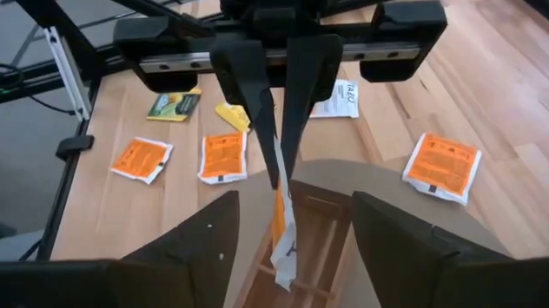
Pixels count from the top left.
> I need to know if the spot at (364, 154) is closer than 10 cm to the camera. Write 1 for yes and 0 for no.
0
> the spot at (96, 47) vs the sachet near (282, 218), which is further away
The spot at (96, 47)
> Which of the two, the spot at (258, 219) or the spot at (67, 177), is further from the camera?
The spot at (67, 177)
> In three-dimensional space, how far apart are the spot at (258, 219) and the sachet near (282, 218)?
19.9 cm
> Is the spot at (281, 246) or is the spot at (243, 13) the farther one from the camera?
The spot at (243, 13)
> How far does the spot at (488, 151) lie from the point of view of this shot?
31.7 cm
> The spot at (364, 154) is how far from the spot at (243, 13)?
23.7 cm
> Please determine how far apart the spot at (67, 177) and the spot at (96, 47) are.
27.1 cm
